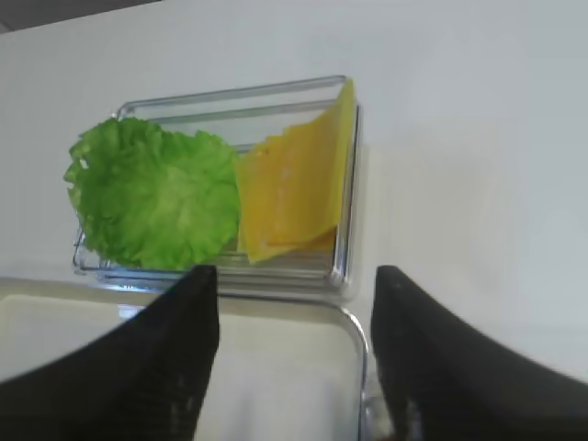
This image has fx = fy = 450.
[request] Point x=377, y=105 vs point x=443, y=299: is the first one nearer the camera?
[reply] No.
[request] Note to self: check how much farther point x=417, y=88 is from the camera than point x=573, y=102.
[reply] About 50 mm.
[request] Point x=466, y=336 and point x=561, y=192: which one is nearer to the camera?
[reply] Point x=466, y=336.
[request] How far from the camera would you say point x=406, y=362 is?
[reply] About 90 mm.
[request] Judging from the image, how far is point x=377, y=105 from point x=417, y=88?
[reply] About 33 mm.
